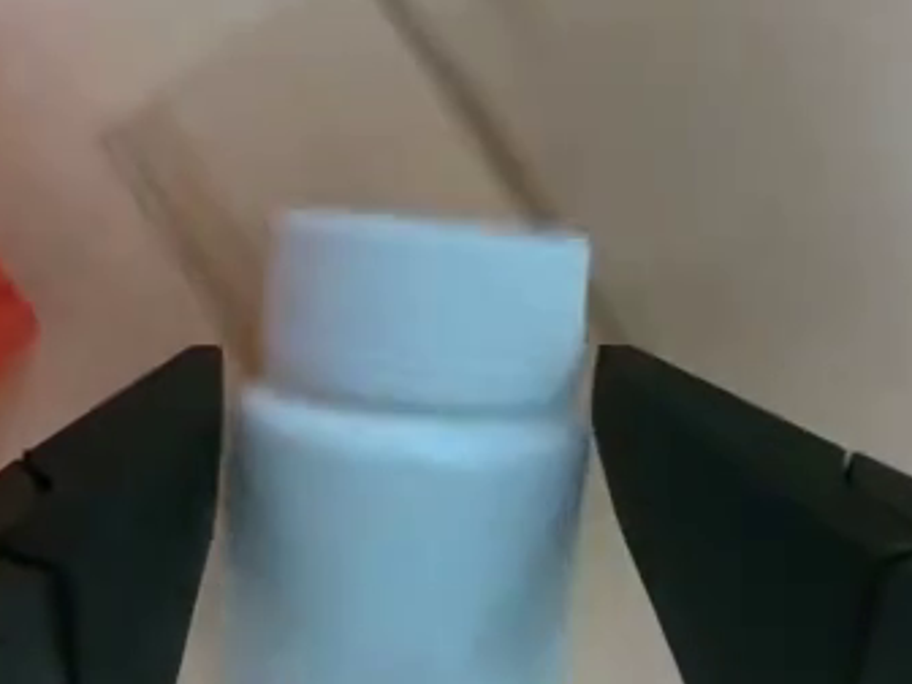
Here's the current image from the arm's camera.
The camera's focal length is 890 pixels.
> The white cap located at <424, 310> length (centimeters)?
3.7cm
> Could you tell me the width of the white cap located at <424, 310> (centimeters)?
2.0cm
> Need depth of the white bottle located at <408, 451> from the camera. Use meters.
0.094m
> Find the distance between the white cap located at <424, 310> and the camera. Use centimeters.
9.6cm
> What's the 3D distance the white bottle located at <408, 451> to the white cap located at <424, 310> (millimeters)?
15mm
